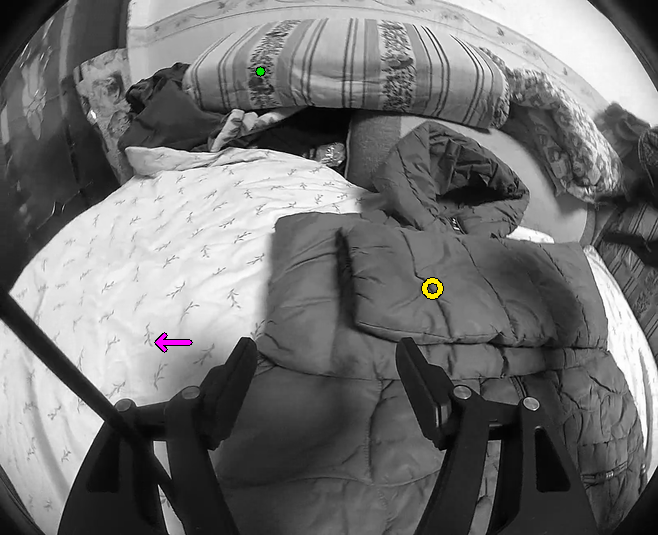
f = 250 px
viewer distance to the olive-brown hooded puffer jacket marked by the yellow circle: 201 mm
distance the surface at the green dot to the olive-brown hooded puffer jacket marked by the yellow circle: 528 mm
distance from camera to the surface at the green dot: 390 mm
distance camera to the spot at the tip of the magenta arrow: 202 mm
